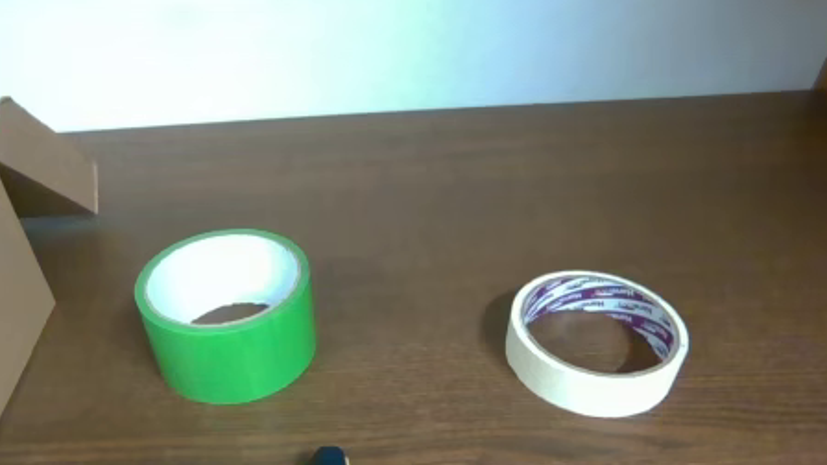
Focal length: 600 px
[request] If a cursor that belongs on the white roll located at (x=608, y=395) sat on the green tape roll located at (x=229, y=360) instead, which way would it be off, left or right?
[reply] left
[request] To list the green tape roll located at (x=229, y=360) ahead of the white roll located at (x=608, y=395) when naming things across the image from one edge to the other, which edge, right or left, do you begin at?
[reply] left
